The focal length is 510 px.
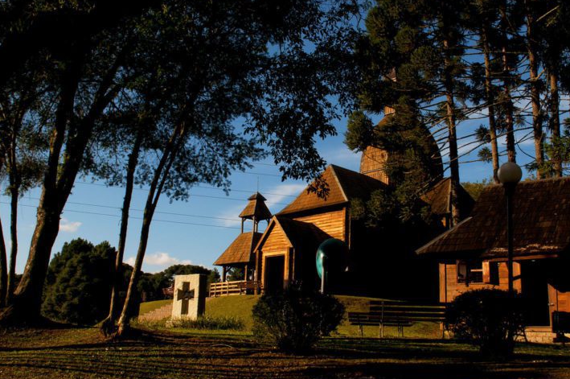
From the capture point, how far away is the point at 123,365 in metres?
9.72

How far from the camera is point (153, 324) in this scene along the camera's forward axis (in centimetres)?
2047

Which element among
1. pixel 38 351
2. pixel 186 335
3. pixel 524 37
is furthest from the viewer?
pixel 524 37

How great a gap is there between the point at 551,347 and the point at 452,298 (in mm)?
7056

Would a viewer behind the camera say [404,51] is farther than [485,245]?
Yes

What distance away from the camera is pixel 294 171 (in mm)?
11707

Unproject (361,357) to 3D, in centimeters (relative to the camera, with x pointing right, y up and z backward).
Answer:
(165, -360, -1095)

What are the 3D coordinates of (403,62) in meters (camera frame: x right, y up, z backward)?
(6.20, 6.61, -26.20)

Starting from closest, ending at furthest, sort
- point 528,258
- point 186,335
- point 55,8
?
point 55,8 → point 186,335 → point 528,258

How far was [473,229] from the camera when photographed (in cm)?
1964

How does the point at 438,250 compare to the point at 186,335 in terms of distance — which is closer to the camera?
the point at 186,335

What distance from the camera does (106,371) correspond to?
925 centimetres

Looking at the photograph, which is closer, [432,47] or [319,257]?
[319,257]

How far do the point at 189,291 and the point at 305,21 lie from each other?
14.0m

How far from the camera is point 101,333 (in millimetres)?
12809

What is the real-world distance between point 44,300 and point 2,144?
69.1ft

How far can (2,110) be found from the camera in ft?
35.4

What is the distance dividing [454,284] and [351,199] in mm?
8931

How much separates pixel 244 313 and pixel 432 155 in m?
12.5

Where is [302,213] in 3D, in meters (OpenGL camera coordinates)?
(1.20, -1.57, -33.69)

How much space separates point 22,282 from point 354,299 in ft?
55.3

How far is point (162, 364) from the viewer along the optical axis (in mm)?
9955

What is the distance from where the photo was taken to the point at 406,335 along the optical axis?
64.0 ft
